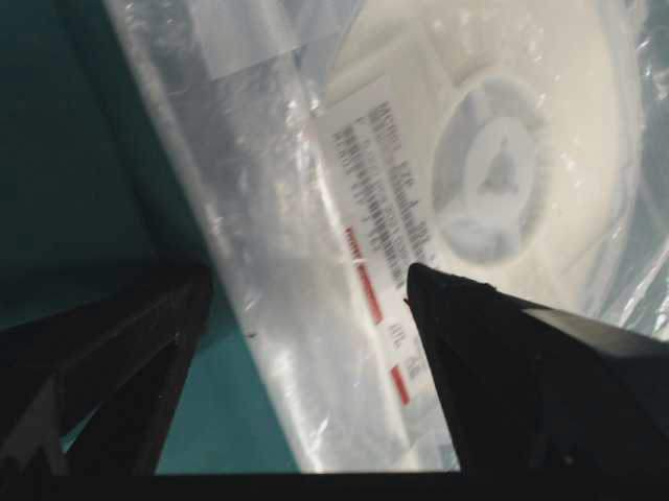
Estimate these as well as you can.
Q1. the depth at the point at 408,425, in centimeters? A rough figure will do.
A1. 21 cm

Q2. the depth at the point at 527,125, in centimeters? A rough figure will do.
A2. 21 cm

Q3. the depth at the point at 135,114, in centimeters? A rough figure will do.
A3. 14 cm

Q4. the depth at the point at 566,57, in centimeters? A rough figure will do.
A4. 22 cm

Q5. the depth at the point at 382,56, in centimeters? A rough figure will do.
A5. 17 cm

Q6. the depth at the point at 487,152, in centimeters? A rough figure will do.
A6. 20 cm

